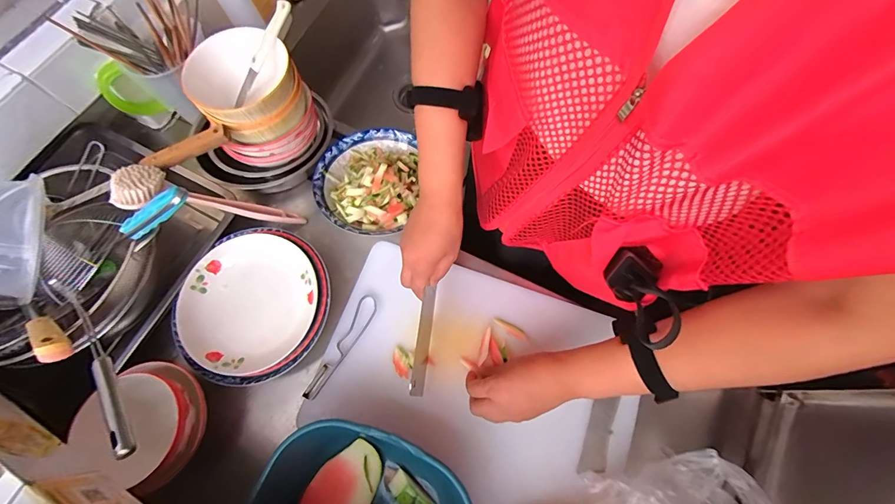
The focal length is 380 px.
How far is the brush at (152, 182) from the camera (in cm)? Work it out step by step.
Edges: (110, 202), (306, 220)
True size across the view ≈ 29.0 cm
Size in the image = √((306 - 110)² + (220 - 202)²) = 197 px
Distance from the camera = focal length × true size / size in the image = 380 × 29.0 / 197 = 55.9 cm
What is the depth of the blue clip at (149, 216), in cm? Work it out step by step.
Edges: (126, 237), (186, 190)
True size across the view ≈ 9.0 cm
Size in the image = √((186 - 126)² + (237 - 190)²) = 76 px
Distance from the camera = focal length × true size / size in the image = 380 × 9.0 / 76 = 45.0 cm
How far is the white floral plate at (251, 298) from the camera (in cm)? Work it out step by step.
Edges: (260, 228), (260, 381)
True size across the view ≈ 21.9 cm
Size in the image = 381 - 228 = 153 px
Distance from the camera = focal length × true size / size in the image = 380 × 21.9 / 153 = 54.4 cm
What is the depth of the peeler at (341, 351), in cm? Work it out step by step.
Edges: (374, 296), (307, 400)
True size across the view ≈ 17.8 cm
Size in the image = √((374 - 307)² + (400 - 296)²) = 124 px
Distance from the camera = focal length × true size / size in the image = 380 × 17.8 / 124 = 54.5 cm
